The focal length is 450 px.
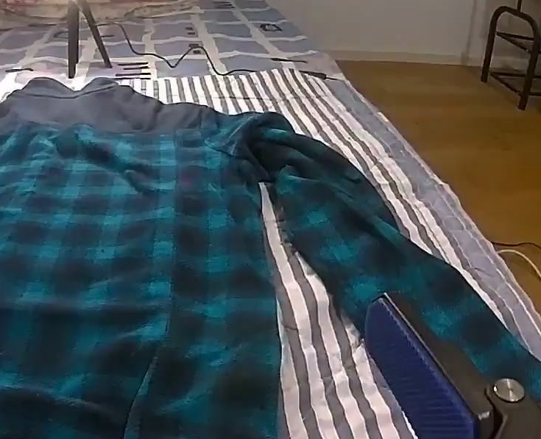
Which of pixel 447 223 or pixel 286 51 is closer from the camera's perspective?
pixel 447 223

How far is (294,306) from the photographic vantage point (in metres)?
0.383

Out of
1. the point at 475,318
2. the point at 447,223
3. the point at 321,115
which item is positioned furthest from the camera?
the point at 321,115

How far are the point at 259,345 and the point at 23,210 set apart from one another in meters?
0.286

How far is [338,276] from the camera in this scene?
0.397 meters

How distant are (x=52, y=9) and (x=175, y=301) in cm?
115.8

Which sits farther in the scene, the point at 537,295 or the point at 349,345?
the point at 537,295

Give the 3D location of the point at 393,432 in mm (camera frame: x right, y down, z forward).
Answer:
(98, 159, 303)

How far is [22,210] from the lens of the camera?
427mm

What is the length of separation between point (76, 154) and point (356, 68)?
1.622 metres

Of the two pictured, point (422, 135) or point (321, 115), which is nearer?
point (321, 115)

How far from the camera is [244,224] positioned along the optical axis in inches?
17.55

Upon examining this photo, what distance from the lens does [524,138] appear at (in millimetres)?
1483

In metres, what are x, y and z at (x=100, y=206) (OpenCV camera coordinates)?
(-0.177, -0.011, 0.450)

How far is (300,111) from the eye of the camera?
68.7cm

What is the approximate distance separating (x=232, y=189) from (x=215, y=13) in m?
0.992

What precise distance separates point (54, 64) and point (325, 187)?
27.60 inches

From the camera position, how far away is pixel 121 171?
503 millimetres

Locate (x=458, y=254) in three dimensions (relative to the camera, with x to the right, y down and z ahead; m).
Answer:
(0.199, 0.043, 0.447)

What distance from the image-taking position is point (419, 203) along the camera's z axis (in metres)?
0.513

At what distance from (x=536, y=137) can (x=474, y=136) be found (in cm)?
30.8

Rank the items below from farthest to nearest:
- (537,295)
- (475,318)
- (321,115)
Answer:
1. (537,295)
2. (321,115)
3. (475,318)

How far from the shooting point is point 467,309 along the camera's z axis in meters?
0.358
